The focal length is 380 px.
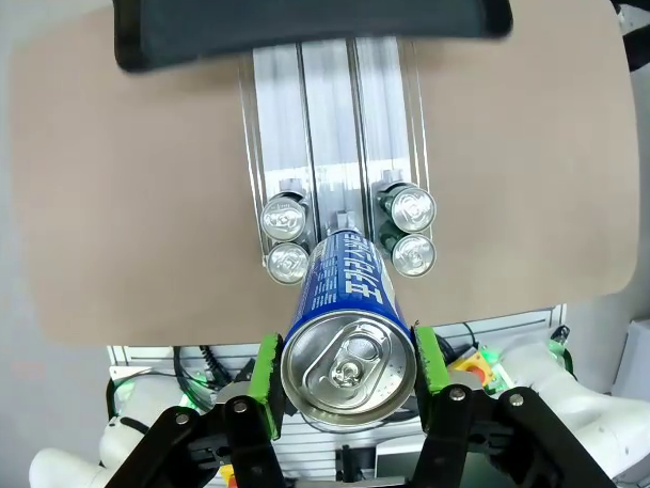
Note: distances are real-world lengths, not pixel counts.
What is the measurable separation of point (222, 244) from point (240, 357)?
1.017 feet

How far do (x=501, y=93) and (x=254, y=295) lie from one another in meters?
0.504

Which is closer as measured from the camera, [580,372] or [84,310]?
[84,310]

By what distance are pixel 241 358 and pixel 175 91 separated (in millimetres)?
537

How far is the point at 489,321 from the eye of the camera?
756 mm

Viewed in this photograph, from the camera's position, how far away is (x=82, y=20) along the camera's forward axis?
498mm

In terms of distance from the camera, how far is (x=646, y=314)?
156.0 cm

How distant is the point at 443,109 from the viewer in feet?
1.760

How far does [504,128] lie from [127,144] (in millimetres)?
593

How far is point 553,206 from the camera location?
564 millimetres

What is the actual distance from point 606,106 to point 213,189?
2.270 feet

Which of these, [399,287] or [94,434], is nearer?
[399,287]

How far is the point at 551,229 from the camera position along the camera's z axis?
22.49 inches

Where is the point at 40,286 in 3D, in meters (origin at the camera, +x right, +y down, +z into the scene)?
(-0.540, 0.075, 0.587)

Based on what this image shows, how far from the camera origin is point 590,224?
22.42 inches

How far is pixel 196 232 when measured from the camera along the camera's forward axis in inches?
22.58

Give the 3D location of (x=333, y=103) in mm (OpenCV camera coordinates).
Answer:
(12, -204, 532)

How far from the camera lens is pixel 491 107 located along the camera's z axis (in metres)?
0.535

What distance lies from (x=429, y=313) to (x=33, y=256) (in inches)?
28.38

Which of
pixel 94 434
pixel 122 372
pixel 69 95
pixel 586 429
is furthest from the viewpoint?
pixel 94 434

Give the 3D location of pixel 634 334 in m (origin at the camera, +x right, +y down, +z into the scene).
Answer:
(1.645, 0.461, 1.534)

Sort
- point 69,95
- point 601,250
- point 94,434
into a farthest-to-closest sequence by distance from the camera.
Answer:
point 94,434, point 601,250, point 69,95
